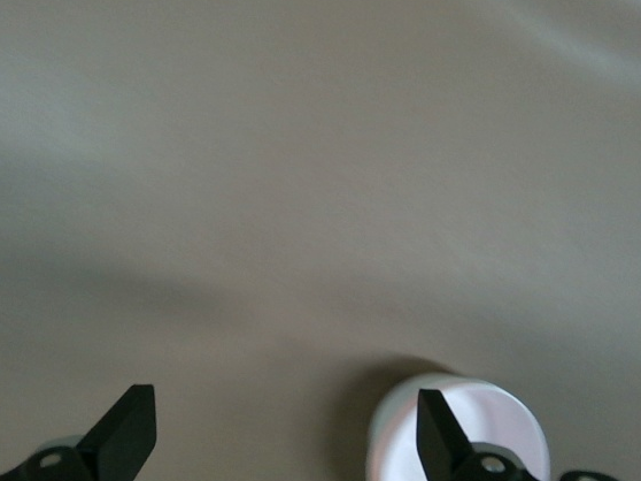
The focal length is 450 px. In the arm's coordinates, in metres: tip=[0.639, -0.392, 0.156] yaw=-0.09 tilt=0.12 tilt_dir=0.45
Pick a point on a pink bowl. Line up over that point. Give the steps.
Pink bowl: pixel (485, 419)
Going straight down, the gripper lands at: (279, 329)
Error right in the picture ~ 0.141 m
Error up in the picture ~ -0.066 m
Picture right, in the arm's axes = (cos(yaw), sin(yaw)) = (cos(-0.09), sin(-0.09)) = (0.996, -0.090)
Picture up, in the arm's axes = (-sin(yaw), cos(yaw)) = (0.090, 0.996)
Move = error right * picture right + error up * picture up = 0.141 * (0.996, -0.090) + (-0.066) * (0.090, 0.996) = (0.134, -0.078) m
New position = tip + move = (0.639, -0.392) + (0.134, -0.078) = (0.773, -0.470) m
Distance to move = sqrt(0.134**2 + (-0.078)**2) = 0.155 m
Lined up to begin with (within 0.02 m)? 0.155 >= 0.02, so no
